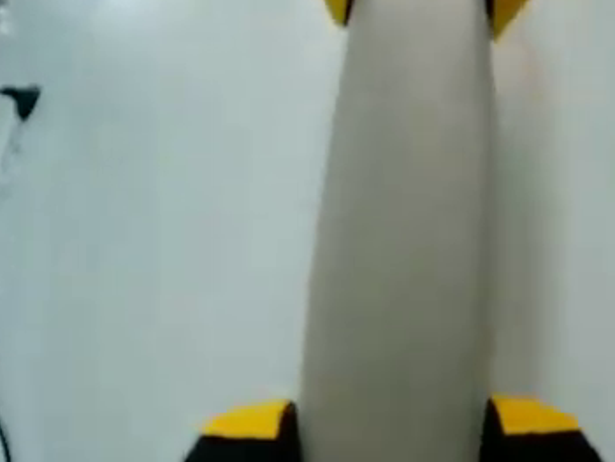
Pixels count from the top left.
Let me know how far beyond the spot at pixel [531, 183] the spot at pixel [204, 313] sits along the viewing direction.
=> 3.0 centimetres.
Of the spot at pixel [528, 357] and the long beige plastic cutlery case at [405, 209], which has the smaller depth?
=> The long beige plastic cutlery case at [405, 209].
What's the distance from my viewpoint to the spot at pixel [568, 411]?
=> 11.6 centimetres.
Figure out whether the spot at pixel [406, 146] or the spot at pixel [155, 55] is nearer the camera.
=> The spot at pixel [406, 146].
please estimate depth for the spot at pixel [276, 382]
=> 15.6 centimetres.
